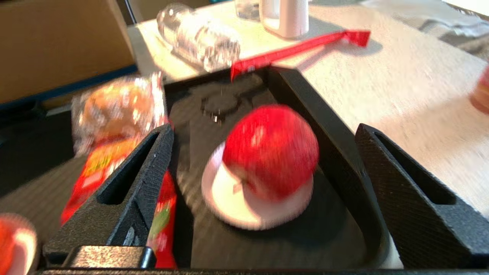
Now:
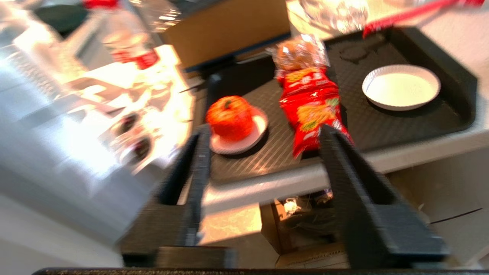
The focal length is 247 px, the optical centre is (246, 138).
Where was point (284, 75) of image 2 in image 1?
[91, 151]
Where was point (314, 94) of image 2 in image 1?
hidden
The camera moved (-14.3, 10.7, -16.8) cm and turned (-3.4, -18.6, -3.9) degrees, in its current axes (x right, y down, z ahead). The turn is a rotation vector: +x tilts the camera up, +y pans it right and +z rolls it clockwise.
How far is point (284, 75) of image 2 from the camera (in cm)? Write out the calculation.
Match in image 1: (91, 151)
Lens distortion: small
Without the rotation = (91, 151) rotated by (3.4, 18.6, 3.9) degrees = (187, 129)
Parallax in x = 187 − 284 = -97 px
Pixels from centre = 187 − 246 = -59 px
Depth = (focal length × move right − pixels from centre × move ahead) ÷ parallax = (247 × (-14.3) − (-59) × (-16.8)) ÷ (-97) = (-3532.1 − 991.2) ÷ (-97) = -4523.3 ÷ (-97) = 46.6 cm
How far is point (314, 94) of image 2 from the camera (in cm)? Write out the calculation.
Match in image 1: hidden, so can't triangulate
Estimated depth ≈ 39.1 cm
